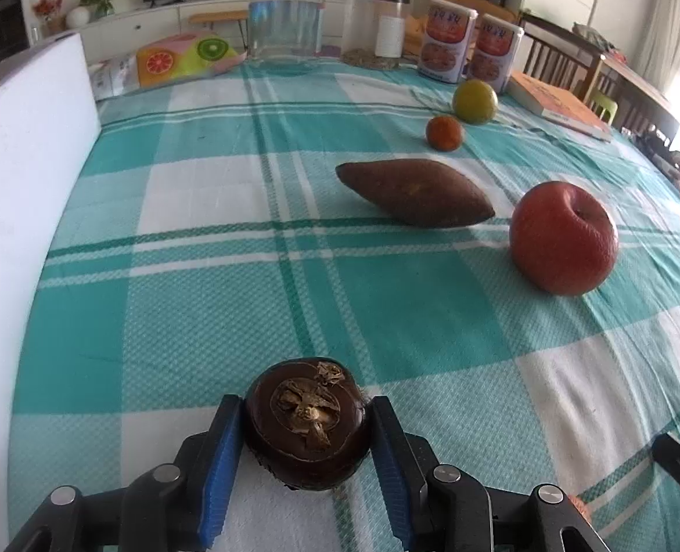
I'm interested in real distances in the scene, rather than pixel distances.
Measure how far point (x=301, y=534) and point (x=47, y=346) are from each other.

Measured in 3D, the distance from point (x=301, y=534) to point (x=47, y=346) is 138 mm.

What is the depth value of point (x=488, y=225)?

The photo places point (x=488, y=225) at a depth of 222 mm.

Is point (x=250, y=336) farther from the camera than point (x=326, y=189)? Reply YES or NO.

NO.

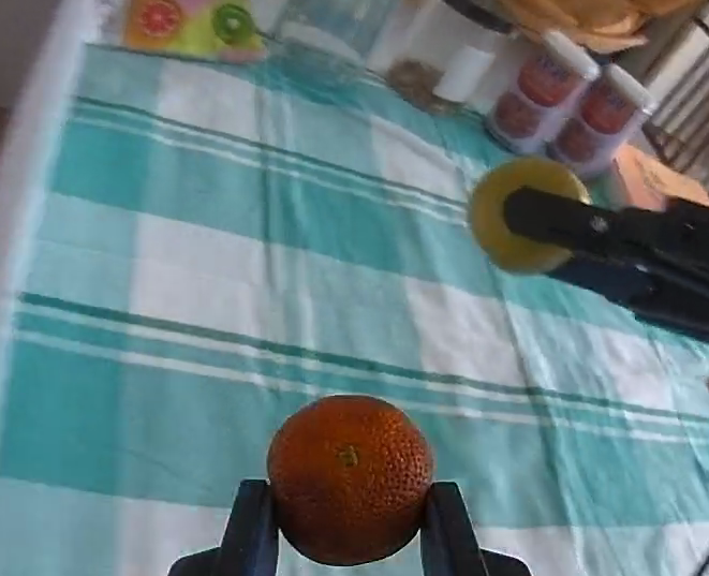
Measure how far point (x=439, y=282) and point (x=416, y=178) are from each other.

Measured in 3D, the distance from point (x=439, y=282) to point (x=416, y=178) is 111 mm.

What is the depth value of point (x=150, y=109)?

The photo places point (x=150, y=109) at a depth of 436 mm.

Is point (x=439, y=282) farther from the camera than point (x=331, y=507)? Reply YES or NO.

YES.

